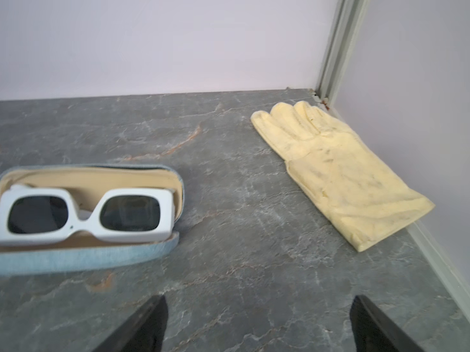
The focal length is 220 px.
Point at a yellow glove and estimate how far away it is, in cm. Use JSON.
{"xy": [343, 169], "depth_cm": 28.2}
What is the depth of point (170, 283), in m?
0.193
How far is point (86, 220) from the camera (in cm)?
18.3
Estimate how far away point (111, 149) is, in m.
0.298
